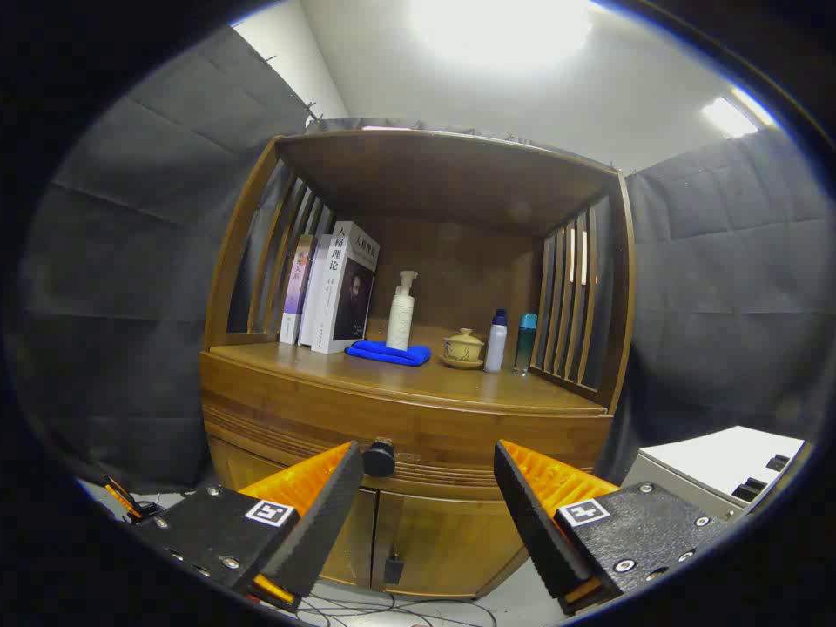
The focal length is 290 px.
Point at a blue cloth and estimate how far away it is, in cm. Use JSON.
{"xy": [364, 349], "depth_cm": 50.1}
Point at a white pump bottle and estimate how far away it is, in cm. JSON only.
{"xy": [403, 301], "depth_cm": 54.9}
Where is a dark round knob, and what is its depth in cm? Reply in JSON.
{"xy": [380, 454], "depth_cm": 23.1}
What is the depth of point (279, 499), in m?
0.076
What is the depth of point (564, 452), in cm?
26.8
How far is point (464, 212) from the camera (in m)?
0.570
